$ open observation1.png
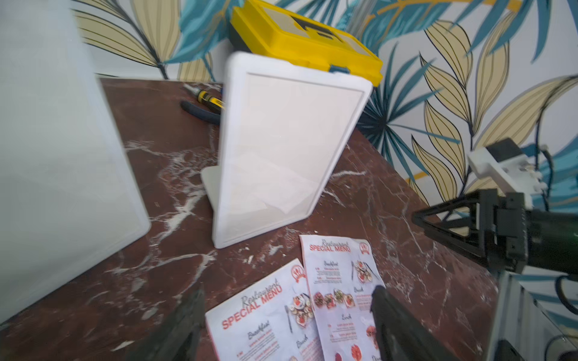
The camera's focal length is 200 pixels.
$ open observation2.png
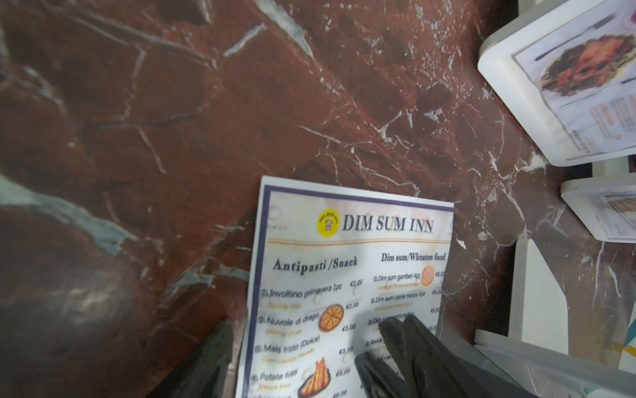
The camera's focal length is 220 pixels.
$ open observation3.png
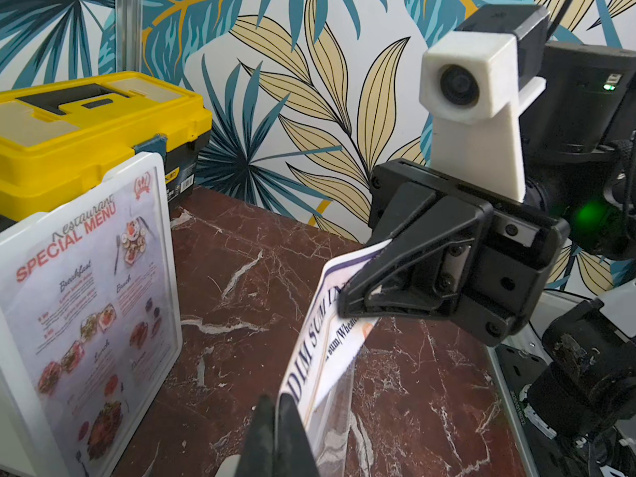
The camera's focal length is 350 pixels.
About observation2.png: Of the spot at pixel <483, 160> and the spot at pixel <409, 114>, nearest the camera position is the spot at pixel <409, 114>.
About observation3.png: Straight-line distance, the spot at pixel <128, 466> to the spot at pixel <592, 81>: 16.4 inches.
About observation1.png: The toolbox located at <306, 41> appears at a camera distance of 14.0 inches.
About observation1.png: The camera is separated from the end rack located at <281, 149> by 8.6 inches.
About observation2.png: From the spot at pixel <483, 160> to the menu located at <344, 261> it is 5.5 inches.
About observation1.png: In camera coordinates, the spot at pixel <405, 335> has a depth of 2.7 inches.
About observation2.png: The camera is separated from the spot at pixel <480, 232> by 7.1 inches.
